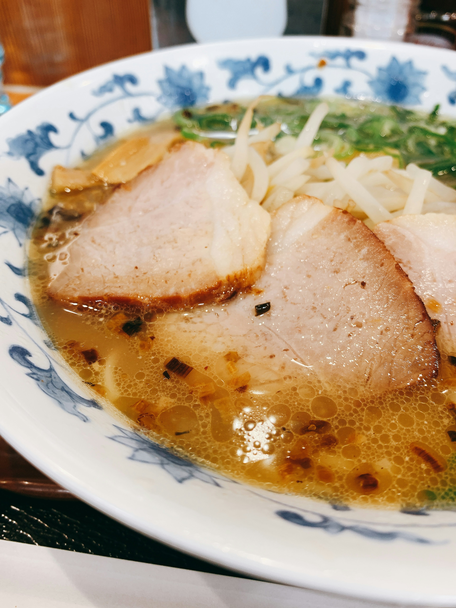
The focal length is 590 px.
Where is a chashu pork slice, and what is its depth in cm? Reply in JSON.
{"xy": [325, 307], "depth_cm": 17.7}
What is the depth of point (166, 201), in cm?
20.3
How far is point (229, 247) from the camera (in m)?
0.184
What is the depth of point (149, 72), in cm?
26.3
